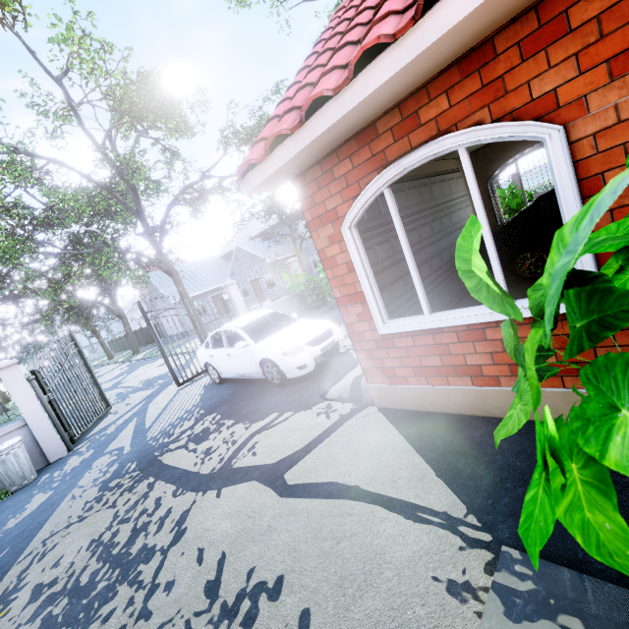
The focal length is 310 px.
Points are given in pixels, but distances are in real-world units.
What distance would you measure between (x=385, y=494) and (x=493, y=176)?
7566 millimetres

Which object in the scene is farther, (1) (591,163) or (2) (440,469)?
(2) (440,469)

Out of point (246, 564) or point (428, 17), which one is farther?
point (246, 564)

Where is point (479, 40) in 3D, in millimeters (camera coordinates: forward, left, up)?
(2203, -1153, 1917)

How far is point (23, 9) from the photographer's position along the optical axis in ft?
28.1

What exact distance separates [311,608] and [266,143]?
3.78m

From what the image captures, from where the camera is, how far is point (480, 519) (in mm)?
2252

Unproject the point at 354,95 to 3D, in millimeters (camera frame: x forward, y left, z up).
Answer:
(2432, -308, 1691)

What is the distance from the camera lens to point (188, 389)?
9.27 metres

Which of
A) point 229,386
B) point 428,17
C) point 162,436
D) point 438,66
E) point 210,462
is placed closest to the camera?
point 428,17

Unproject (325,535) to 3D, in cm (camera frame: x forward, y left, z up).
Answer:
(262, -9, -184)

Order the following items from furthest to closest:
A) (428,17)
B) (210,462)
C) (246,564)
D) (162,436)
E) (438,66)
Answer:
(162,436)
(210,462)
(246,564)
(438,66)
(428,17)

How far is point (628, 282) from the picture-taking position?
1.36 metres

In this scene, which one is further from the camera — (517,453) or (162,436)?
(162,436)

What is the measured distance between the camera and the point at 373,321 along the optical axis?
376 centimetres

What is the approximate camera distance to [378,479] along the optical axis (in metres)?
2.99

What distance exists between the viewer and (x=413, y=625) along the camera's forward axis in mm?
1807

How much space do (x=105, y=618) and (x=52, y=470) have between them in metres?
5.88

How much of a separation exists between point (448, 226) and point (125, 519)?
7.21 m

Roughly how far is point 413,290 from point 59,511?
654cm

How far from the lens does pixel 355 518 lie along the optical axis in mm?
2666

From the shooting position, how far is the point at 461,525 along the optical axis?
226 cm

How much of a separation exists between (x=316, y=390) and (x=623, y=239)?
507 centimetres
